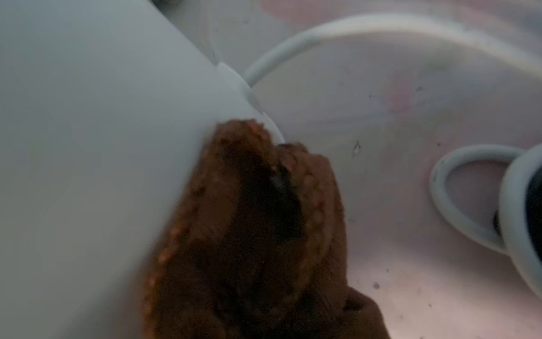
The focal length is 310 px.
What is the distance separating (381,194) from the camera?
0.550ft

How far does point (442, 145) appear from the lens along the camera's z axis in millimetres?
165

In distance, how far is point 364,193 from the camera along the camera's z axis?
0.17 m

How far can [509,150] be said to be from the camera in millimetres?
156

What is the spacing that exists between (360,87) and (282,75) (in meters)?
0.04

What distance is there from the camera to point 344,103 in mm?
175

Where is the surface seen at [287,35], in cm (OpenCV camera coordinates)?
(0.9, -7.6, 18.5)

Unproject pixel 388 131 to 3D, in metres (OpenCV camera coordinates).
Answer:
(0.059, -0.019, 0.170)

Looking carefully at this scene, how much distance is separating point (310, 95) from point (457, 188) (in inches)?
3.19

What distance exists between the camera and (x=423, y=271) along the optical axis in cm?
16.1

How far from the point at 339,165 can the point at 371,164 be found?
0.050 ft

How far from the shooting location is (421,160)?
16.6cm

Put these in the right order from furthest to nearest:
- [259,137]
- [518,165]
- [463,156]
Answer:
[463,156] > [518,165] > [259,137]

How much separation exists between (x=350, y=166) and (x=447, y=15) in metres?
0.09

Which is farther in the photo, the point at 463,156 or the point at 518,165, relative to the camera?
the point at 463,156

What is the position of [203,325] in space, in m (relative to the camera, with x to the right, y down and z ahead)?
(-0.015, 0.032, 0.069)

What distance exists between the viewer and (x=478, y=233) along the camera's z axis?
0.499 ft

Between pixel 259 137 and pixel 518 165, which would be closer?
pixel 259 137

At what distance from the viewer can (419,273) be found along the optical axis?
16.2 cm

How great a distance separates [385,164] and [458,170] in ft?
0.10

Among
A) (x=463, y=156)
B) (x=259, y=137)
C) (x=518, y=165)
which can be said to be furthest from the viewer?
(x=463, y=156)
